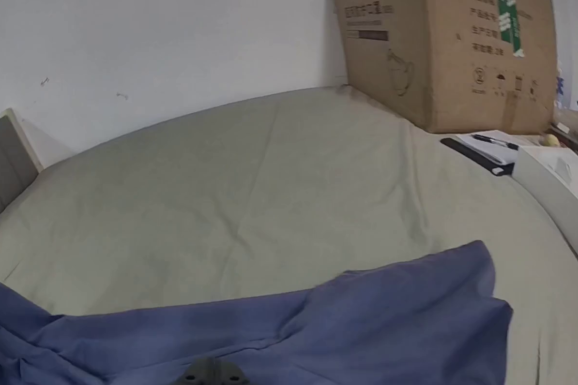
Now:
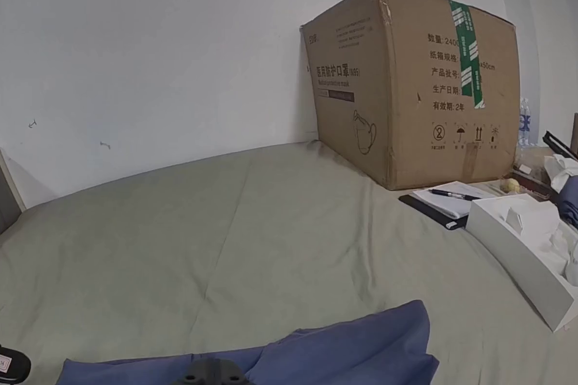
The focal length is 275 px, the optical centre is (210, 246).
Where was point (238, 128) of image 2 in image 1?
[263, 72]
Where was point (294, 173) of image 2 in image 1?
[326, 114]
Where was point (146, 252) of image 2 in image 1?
[169, 195]
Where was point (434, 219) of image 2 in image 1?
[480, 164]
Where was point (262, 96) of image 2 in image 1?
[287, 39]
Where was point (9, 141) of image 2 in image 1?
[22, 102]
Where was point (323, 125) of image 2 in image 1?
[353, 68]
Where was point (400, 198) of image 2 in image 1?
[442, 141]
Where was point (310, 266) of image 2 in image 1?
[354, 204]
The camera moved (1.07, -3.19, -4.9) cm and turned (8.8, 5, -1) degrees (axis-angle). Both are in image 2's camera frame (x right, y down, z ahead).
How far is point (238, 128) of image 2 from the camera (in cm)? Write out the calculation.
In image 1: (263, 72)
Lens distortion: too large to triangulate
Depth ≈ 108.4 cm
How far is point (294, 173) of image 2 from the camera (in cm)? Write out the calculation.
In image 1: (326, 114)
Lens distortion: too large to triangulate
Depth ≈ 76.4 cm
